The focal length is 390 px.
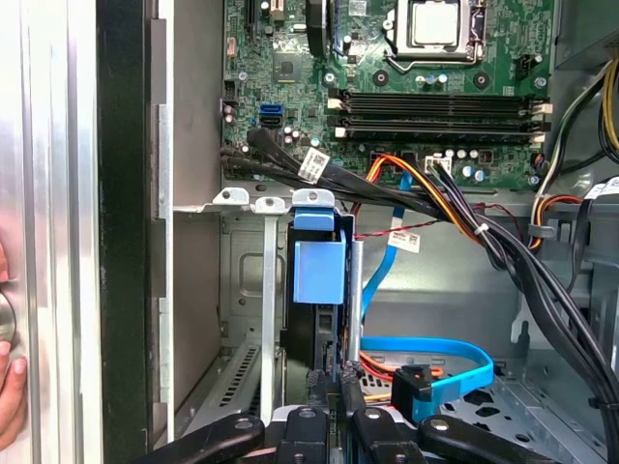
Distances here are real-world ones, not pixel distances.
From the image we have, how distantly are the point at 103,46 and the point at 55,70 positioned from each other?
234mm

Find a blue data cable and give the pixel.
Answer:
(437, 344)

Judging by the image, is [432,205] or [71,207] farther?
[71,207]

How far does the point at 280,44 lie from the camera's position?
0.29m

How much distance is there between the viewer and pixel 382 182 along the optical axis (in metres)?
0.29

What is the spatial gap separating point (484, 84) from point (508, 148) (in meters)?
0.05

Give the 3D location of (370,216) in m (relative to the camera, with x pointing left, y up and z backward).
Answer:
(-0.049, 0.016, -0.298)

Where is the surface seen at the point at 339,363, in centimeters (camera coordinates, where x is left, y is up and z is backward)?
(-1.5, -5.8, -17.5)

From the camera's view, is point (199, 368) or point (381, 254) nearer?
point (199, 368)

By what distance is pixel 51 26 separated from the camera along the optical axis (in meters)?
0.32

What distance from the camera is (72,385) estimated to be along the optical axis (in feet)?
1.12

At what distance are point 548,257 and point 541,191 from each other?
5.2 cm

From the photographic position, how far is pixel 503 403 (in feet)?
0.87

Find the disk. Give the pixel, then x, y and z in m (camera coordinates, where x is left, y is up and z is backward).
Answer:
[318, 275], at (-0.004, -0.016, -0.162)

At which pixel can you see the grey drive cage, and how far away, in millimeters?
(266,291), 166 millimeters

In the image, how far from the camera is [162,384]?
6.22 inches

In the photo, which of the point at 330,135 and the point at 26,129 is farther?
the point at 26,129

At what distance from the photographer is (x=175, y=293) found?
220 mm

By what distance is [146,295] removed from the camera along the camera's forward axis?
150mm

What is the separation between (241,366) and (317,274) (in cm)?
14.5
